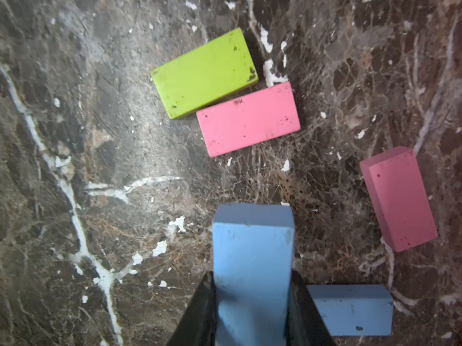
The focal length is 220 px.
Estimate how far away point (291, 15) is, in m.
0.138
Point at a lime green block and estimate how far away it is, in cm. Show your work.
Position in the image: (215, 71)
Edges: (159, 96), (249, 54)
Span in the image = sqrt((249 - 159)^2 + (96 - 54)^2) = 99 px
Actual span: about 5.9 cm
Depth = focal length * actual span / span in the image = 220 * 5.9 / 99 = 13.1 cm
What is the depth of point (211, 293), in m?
0.081
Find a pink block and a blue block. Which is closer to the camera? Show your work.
Pink block: at (258, 116), depth: about 13.5 cm
Blue block: at (251, 229), depth: about 7.5 cm
Comparison: 7.5 < 13.5
Answer: blue block
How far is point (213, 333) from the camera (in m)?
0.085
